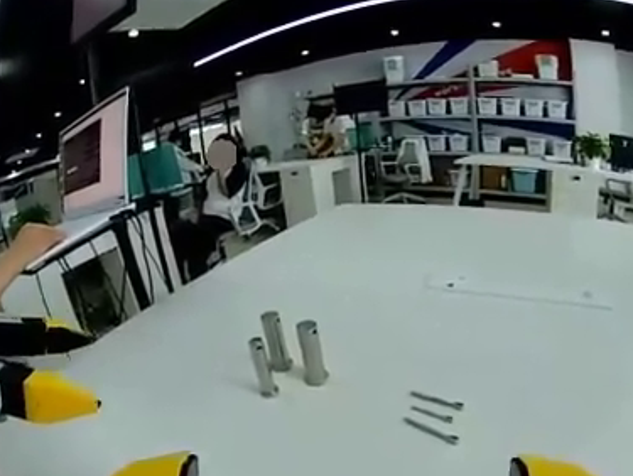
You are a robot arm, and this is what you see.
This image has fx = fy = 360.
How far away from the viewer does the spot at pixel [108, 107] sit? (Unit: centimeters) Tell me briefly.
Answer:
From the lens, the spot at pixel [108, 107] is about 62.8 centimeters away.
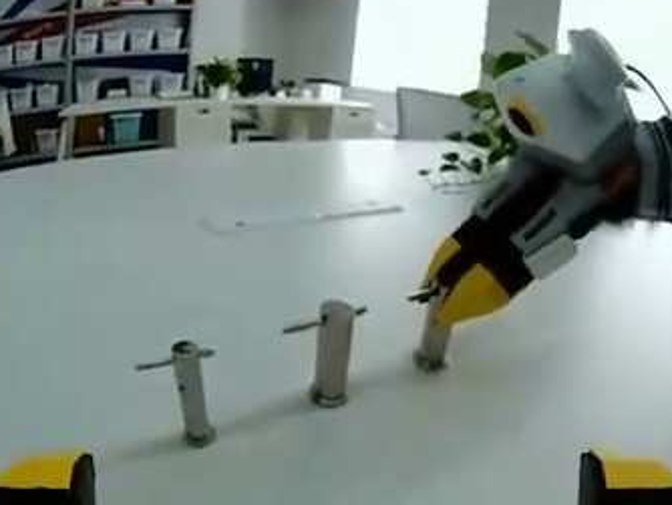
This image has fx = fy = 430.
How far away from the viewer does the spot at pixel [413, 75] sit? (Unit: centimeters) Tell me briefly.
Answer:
From the lens, the spot at pixel [413, 75] is about 368.6 centimeters away.
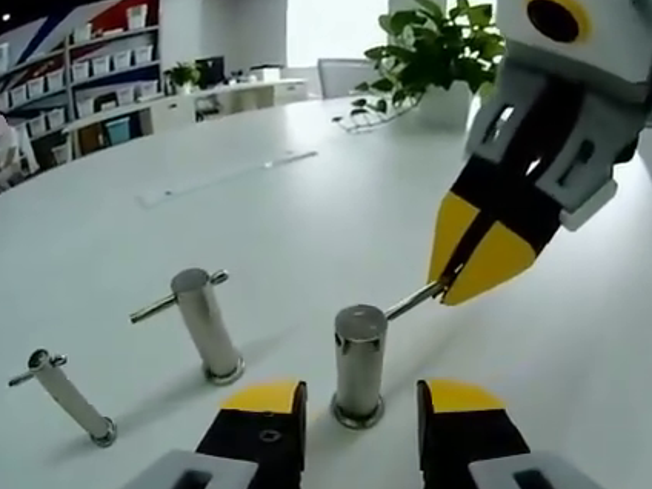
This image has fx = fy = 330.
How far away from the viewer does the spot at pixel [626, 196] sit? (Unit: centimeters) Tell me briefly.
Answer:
From the lens, the spot at pixel [626, 196] is about 39.9 centimeters away.
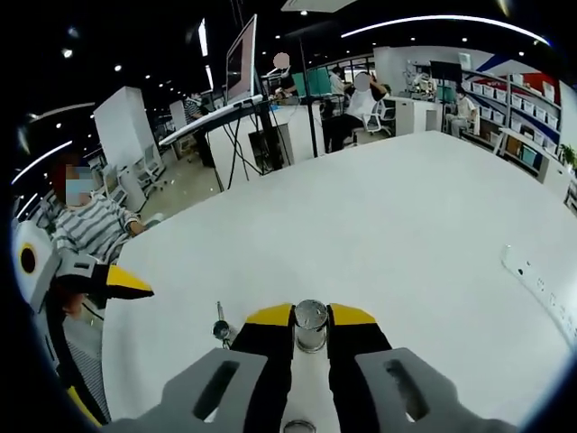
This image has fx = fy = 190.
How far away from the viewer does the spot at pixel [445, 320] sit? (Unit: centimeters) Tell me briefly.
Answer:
From the lens, the spot at pixel [445, 320] is about 12.3 centimeters away.
